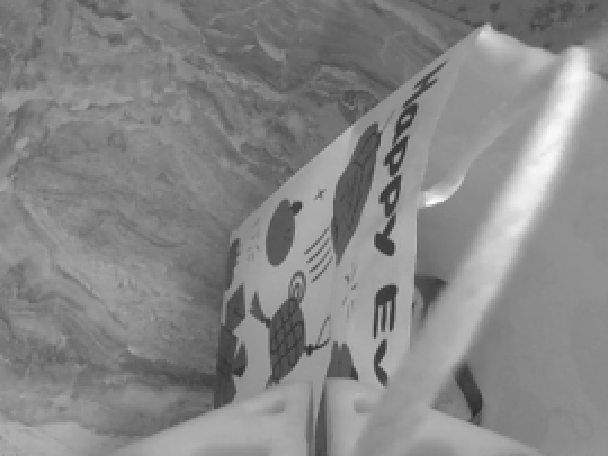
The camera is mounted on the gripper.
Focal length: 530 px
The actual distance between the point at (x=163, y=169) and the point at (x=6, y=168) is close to 10.1 centimeters.
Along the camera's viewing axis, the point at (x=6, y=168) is 34.7 centimeters out.
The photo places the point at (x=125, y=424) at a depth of 33.0 centimeters.
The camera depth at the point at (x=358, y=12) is 49.9 centimeters.
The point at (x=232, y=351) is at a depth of 31.0 centimeters.
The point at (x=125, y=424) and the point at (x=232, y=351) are 8.7 centimeters apart.
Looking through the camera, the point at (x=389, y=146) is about 17.2 centimeters away.
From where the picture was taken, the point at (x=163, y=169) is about 38.5 centimeters away.
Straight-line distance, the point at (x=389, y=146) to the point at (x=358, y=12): 37.4 centimeters.
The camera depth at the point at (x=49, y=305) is 33.4 centimeters.
